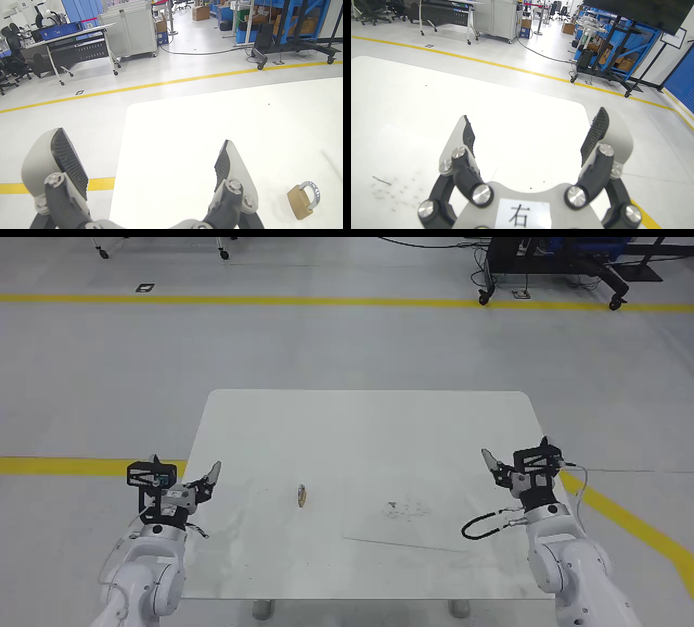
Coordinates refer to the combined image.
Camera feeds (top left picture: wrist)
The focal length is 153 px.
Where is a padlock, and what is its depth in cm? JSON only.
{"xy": [303, 201], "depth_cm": 21.1}
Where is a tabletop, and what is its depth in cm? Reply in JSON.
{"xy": [191, 124], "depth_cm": 40.3}
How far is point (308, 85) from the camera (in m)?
0.440
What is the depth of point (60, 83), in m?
2.689
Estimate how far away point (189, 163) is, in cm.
32.4
